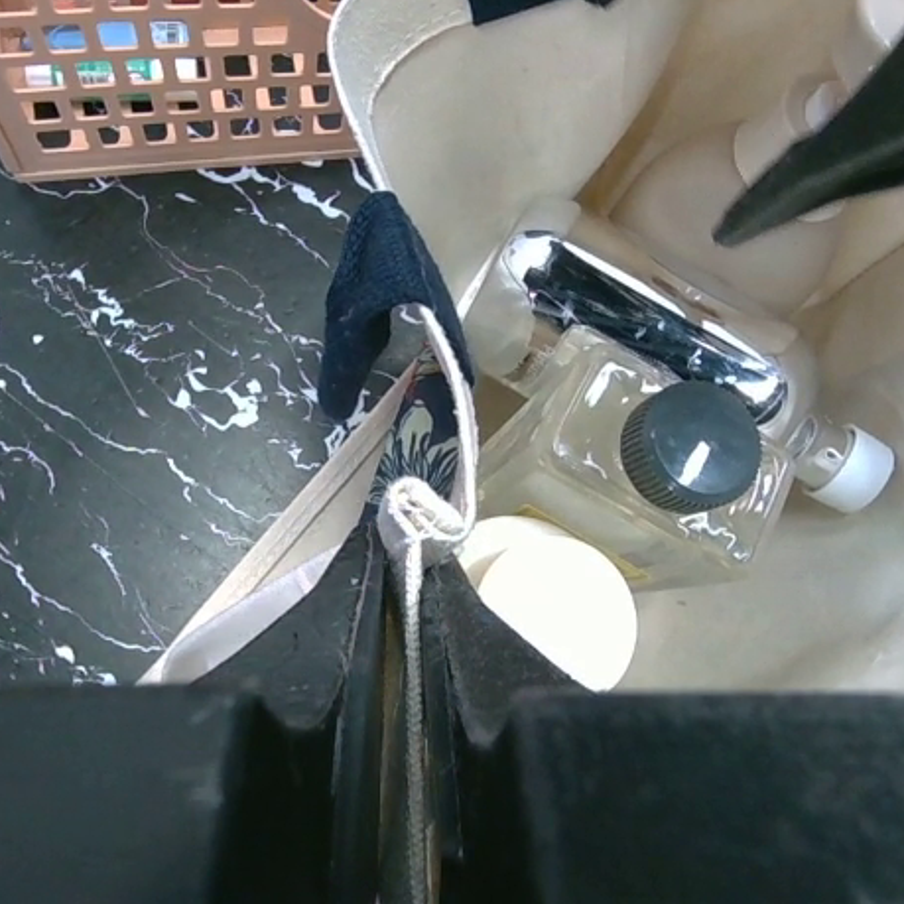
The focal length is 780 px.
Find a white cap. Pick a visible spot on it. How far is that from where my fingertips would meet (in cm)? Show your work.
Where the fingertips would meet: at (403, 555), depth ~ 14.9 cm
White cap: at (867, 469), depth ~ 28.6 cm
Forward = object depth - fingertip depth = 28.6 - 14.9 = 13.7 cm
Right of the fingertips ~ 17.1 cm
Down from the fingertips ~ -1.4 cm
Distance = sqrt(forward**2 + right**2 + down**2) = sqrt(13.7**2 + 17.1**2 + (-1.4)**2) = 22.0 cm
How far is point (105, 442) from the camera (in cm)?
35.7
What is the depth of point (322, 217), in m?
0.403
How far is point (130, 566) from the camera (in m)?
0.345
